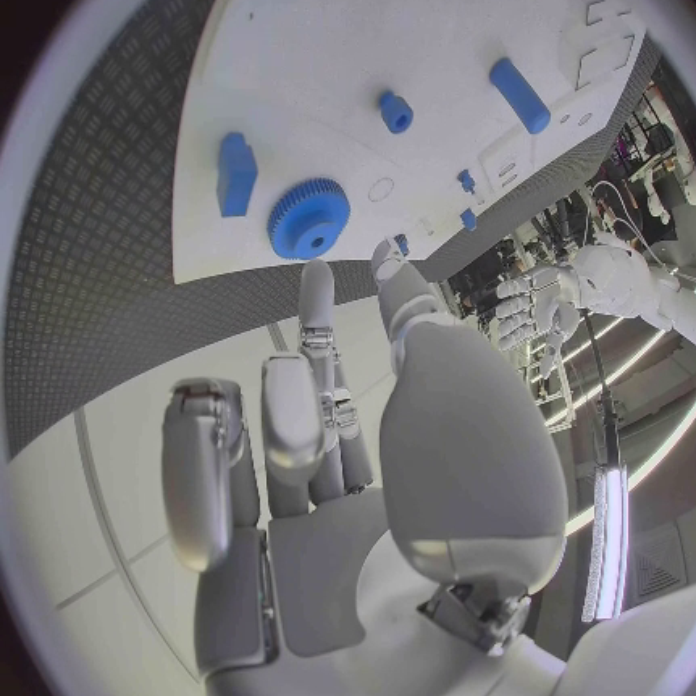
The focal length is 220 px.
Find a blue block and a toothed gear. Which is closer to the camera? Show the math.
Blue block: at (238, 170), depth ~ 5.9 cm
Toothed gear: at (310, 217), depth ~ 12.1 cm
Depths: 5.9 < 12.1
Closer to the camera: blue block
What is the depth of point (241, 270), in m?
0.148
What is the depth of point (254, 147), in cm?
7.4
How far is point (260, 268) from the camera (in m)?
0.166
